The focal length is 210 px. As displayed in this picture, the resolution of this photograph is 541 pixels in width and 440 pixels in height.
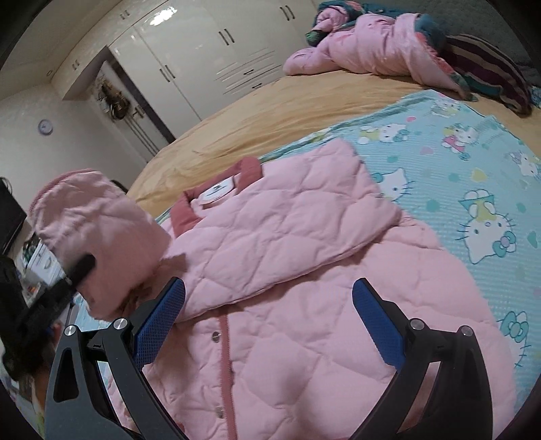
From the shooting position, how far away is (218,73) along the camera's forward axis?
1.922m

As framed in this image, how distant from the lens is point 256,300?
23.5 cm

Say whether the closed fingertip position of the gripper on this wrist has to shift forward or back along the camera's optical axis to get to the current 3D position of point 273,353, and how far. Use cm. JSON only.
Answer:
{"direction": "forward", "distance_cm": 4.9}

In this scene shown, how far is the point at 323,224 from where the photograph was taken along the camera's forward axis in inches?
9.12

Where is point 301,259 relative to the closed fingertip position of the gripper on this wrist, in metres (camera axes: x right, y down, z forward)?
(0.034, 0.002, 0.088)

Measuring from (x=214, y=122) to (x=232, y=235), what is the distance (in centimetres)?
116.0

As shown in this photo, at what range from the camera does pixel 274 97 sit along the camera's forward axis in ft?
3.189

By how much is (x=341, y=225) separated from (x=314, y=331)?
0.119m

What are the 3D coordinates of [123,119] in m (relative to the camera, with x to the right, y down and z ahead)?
(-2.146, -1.521, 2.232)

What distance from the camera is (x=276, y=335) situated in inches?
7.55

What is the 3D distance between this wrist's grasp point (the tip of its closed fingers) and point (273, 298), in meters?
0.109

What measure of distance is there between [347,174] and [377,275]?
143 millimetres

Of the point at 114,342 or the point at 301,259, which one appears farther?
the point at 301,259

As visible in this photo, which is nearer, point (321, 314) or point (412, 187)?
point (321, 314)

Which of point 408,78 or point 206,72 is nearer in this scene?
point 408,78

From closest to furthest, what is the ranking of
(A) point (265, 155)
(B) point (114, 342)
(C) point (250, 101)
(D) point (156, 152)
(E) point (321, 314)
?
(B) point (114, 342) → (E) point (321, 314) → (A) point (265, 155) → (C) point (250, 101) → (D) point (156, 152)

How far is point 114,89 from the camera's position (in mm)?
1772

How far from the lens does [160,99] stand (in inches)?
76.54

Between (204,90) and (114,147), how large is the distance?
1722 mm

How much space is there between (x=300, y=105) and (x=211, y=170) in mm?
415

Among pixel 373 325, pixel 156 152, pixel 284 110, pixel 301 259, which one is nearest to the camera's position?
pixel 373 325

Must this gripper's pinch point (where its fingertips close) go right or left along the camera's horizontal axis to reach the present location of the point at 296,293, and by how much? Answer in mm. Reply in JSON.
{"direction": "right", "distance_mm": 29}

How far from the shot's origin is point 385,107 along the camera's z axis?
0.420 m

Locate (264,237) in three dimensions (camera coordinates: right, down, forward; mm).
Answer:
(-5, 18, 251)

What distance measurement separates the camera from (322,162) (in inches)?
11.41

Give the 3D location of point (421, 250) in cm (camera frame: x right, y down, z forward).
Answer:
(15.4, 2.9, 16.7)

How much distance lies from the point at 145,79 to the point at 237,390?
2.831m
